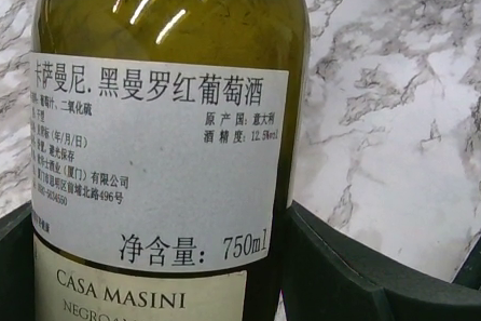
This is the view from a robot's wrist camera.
Is the white label at column 154, row 156 positioned less than 1 inch from the arm's fingertips? Return JSON.
Answer:
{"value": false}
State the distance between the gripper fingertips and the bottle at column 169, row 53. Measure in inches. Return JSON.
Answer:
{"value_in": 2.9}
